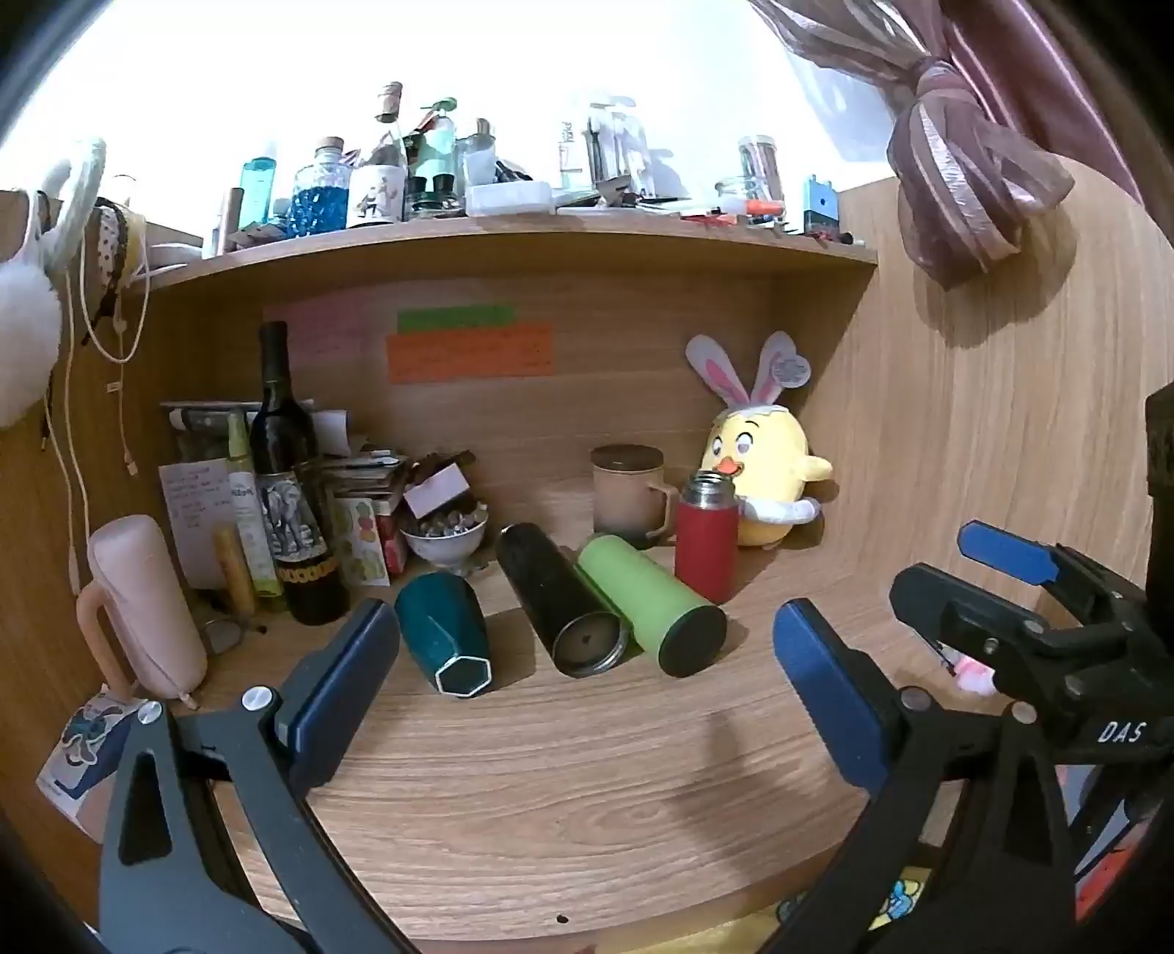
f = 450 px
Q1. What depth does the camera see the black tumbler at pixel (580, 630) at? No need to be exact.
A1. 33 cm

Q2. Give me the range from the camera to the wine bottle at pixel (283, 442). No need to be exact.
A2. 34 cm

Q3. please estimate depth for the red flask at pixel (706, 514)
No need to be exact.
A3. 40 cm

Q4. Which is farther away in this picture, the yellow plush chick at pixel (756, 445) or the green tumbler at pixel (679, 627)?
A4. The yellow plush chick

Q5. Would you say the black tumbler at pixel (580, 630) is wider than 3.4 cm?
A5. Yes

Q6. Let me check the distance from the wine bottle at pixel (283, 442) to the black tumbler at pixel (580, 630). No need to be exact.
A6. 31 cm

